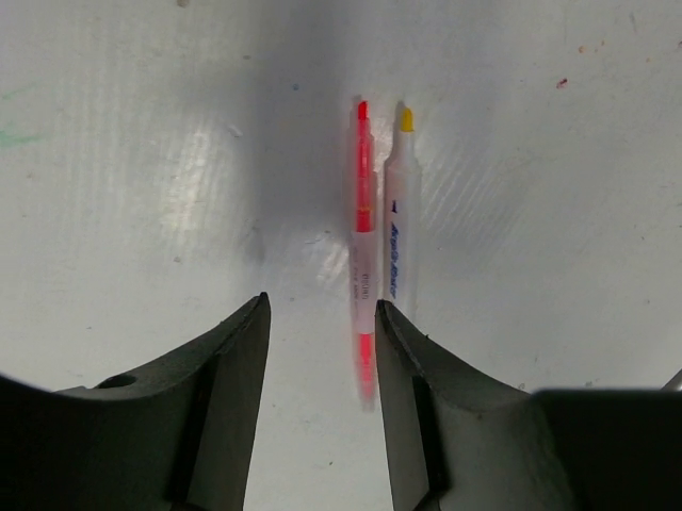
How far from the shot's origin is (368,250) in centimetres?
16.6

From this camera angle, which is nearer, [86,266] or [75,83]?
[75,83]

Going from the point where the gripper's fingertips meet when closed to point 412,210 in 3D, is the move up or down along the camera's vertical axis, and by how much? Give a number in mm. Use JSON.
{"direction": "up", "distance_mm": 36}

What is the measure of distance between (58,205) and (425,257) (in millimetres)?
141

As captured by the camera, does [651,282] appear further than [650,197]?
Yes

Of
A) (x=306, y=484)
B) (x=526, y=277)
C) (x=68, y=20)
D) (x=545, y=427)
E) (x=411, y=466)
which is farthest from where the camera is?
(x=306, y=484)

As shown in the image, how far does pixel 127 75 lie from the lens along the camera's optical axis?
0.130 metres

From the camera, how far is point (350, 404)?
0.213 m

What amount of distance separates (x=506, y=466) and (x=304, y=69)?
0.416 feet

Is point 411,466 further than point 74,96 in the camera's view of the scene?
No

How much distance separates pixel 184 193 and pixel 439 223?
98mm

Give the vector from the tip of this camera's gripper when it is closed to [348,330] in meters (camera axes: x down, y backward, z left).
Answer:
(0.015, -0.040, -0.010)

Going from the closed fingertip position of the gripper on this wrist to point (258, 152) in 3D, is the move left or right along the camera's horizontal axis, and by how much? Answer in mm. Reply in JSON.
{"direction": "left", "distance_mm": 22}

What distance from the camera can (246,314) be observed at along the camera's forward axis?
122mm

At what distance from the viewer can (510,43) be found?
136mm

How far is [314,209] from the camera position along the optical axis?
159 mm

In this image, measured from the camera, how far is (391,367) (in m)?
0.105

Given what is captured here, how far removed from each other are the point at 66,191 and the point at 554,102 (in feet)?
0.578

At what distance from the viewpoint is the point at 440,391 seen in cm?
7.2

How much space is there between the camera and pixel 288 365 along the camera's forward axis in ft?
0.641

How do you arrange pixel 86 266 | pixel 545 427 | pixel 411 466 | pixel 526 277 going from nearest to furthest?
1. pixel 545 427
2. pixel 411 466
3. pixel 86 266
4. pixel 526 277

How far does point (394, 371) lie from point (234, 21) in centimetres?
11.2

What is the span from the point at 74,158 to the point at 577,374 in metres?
0.250

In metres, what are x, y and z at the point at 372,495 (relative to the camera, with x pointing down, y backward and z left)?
(0.146, -0.255, -0.020)

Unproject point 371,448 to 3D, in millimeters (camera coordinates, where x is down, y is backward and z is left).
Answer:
(106, -232, -18)

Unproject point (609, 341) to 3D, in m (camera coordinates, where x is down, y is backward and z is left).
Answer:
(0.042, -0.210, -0.137)

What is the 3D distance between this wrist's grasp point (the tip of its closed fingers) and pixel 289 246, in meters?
0.031
